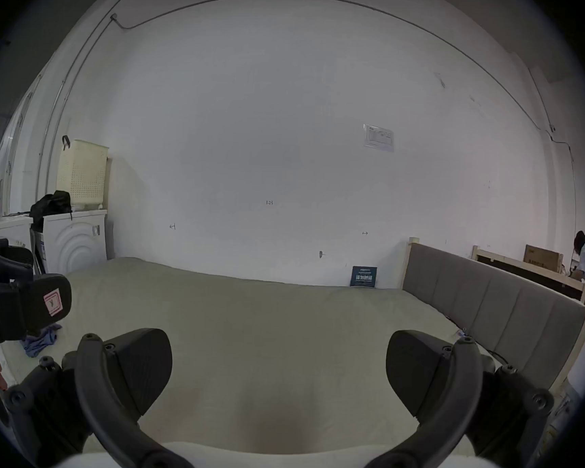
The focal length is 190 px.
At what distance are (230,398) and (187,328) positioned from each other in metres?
0.311

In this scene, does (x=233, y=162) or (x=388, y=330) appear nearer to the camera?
(x=388, y=330)

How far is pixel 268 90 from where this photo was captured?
3.382 feet

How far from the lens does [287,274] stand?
1172mm

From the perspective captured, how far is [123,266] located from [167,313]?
672mm

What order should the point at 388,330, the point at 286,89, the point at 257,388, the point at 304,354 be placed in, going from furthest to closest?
1. the point at 286,89
2. the point at 388,330
3. the point at 304,354
4. the point at 257,388

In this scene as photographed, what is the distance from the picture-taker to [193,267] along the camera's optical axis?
114.4cm

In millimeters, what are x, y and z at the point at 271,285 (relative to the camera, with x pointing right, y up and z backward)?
(-120, -290, -1061)

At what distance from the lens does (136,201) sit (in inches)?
42.42

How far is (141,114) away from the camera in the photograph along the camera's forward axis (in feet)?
3.257

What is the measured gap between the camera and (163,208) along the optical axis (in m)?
1.094

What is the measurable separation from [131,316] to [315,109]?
4.716 ft

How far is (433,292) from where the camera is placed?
79.7 cm

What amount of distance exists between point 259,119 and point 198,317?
1.126 meters

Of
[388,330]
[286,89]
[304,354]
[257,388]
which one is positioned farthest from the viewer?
[286,89]

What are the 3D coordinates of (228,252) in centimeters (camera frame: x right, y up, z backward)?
(-39.1, -11.1, -114.2)

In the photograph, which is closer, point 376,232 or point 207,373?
point 207,373

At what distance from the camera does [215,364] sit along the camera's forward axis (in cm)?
41.2

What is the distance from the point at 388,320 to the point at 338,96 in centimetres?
133.0

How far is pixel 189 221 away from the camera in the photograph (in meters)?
1.112

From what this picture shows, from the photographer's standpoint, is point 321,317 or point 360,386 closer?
point 360,386

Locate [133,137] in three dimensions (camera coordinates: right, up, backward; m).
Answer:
(-1.203, 0.750, -1.015)

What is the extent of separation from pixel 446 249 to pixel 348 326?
1.148m
